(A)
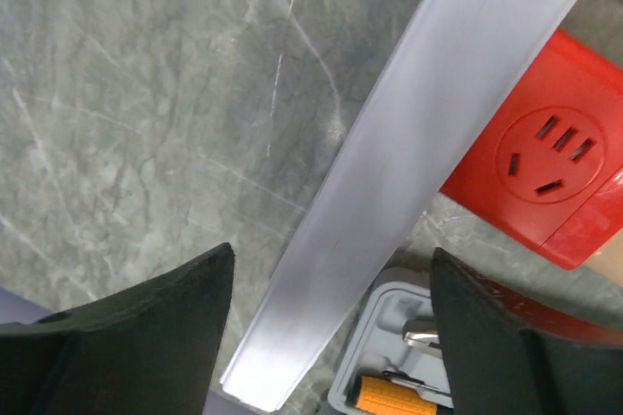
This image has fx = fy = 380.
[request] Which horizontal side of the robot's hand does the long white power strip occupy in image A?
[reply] Right
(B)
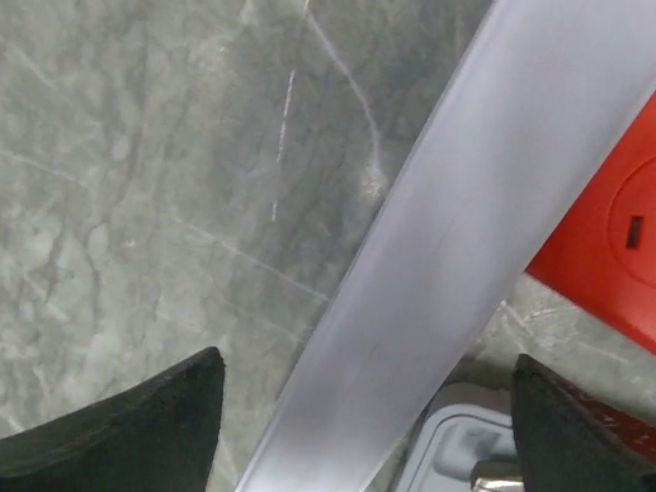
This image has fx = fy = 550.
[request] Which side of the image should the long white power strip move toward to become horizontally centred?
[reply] Left
